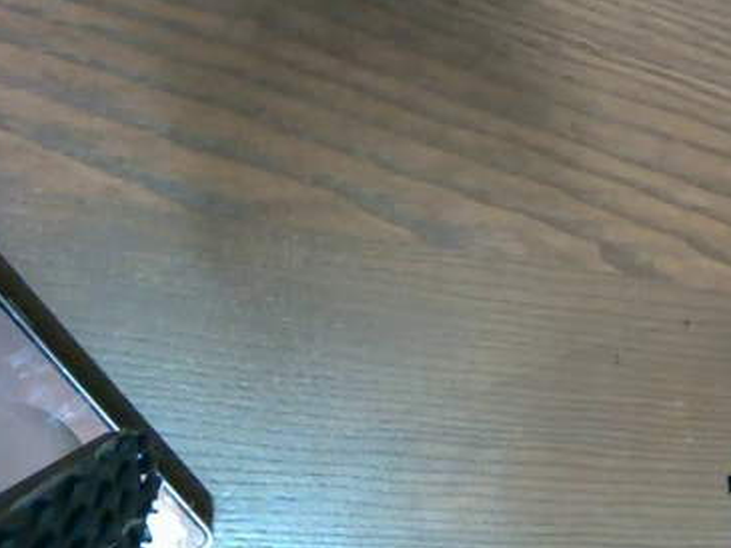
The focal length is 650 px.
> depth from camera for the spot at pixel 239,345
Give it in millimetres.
237
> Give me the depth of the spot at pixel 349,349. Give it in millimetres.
244
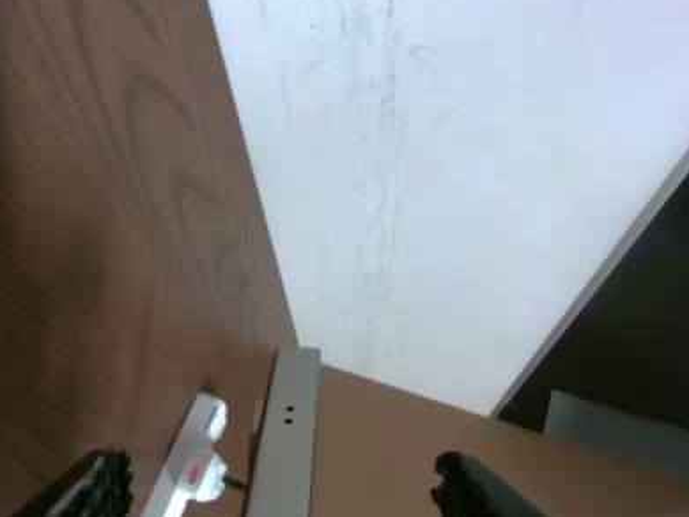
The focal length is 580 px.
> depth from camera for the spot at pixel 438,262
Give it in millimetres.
669
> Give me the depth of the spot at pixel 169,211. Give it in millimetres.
470
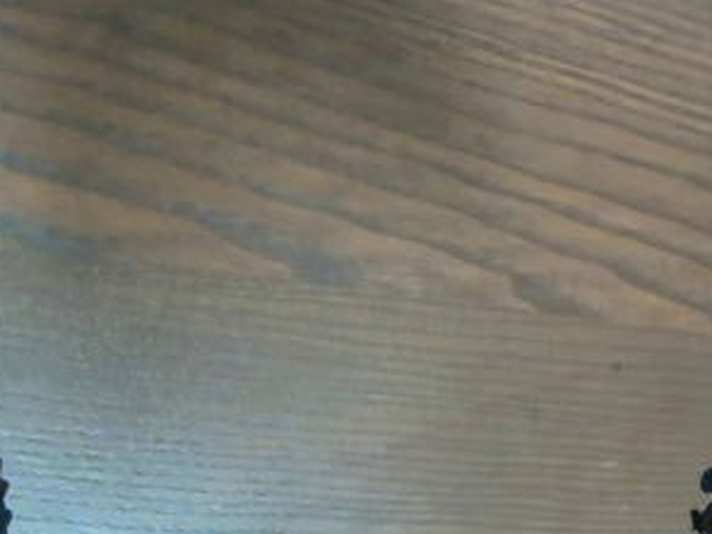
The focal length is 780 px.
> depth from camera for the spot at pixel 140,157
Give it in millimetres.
239
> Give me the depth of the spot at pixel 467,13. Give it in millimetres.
277
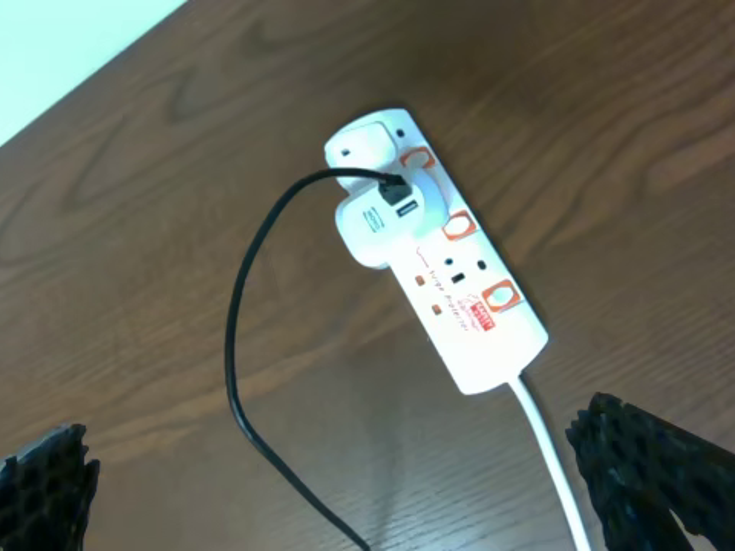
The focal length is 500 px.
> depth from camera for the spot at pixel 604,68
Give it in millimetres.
353
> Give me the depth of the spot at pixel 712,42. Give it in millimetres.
340
